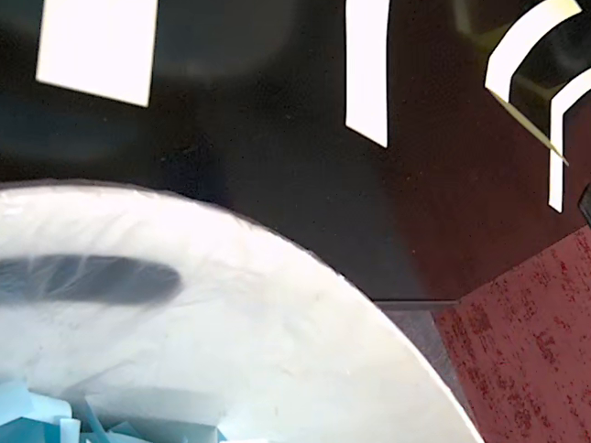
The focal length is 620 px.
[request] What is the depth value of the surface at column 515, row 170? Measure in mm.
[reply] 326 mm, roughly.
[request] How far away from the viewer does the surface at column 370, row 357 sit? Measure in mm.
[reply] It's 236 mm away.
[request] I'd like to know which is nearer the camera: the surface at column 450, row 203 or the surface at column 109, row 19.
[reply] Pretty sure it's the surface at column 109, row 19.
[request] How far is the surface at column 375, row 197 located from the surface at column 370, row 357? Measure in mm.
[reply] Just about 82 mm.
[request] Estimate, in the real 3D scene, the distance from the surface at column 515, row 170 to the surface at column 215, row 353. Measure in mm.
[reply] That's roughly 186 mm.
